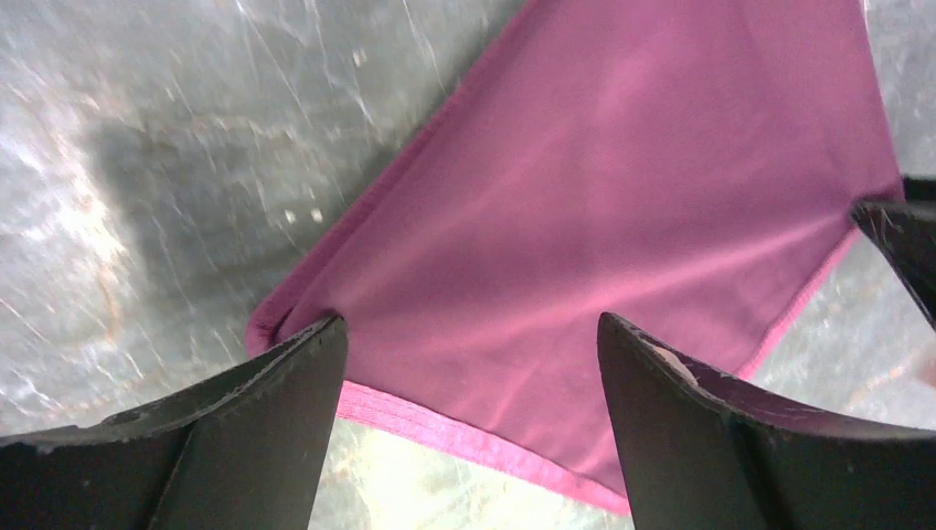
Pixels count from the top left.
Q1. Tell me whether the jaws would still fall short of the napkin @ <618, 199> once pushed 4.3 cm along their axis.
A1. yes

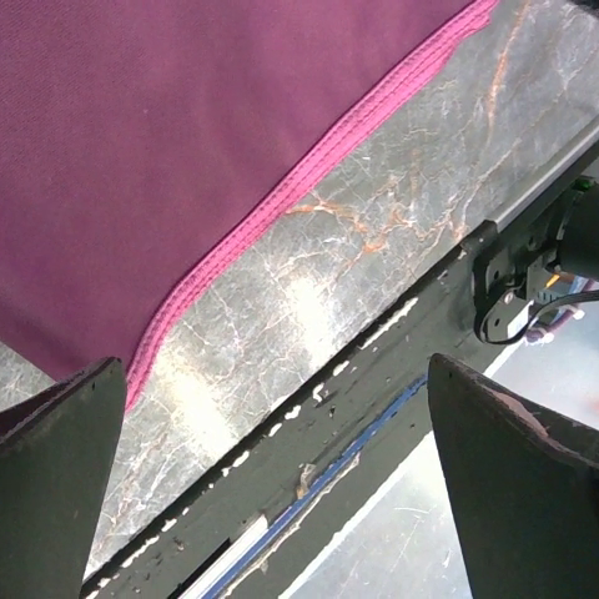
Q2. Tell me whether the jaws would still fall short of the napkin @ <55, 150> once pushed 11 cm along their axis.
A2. no

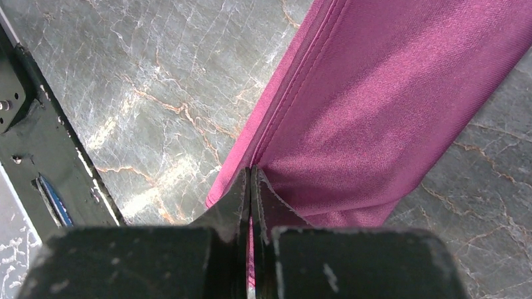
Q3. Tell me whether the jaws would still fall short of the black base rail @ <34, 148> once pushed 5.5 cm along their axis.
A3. yes

